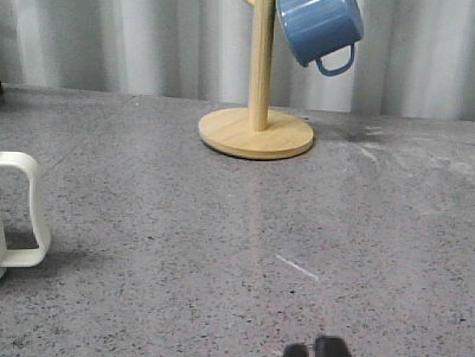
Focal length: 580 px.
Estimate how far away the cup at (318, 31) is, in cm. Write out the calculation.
Physical size: about 7.3 cm
Opposite edges: (288, 43), (359, 15)
Apparent size = sqrt((359 - 288)^2 + (43 - 15)^2) = 76 px
Depth = focal length * physical size / apparent size = 580 * 7.3 / 76 = 55.7 cm
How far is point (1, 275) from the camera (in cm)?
37.4
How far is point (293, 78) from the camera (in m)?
0.76
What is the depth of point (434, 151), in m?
0.64
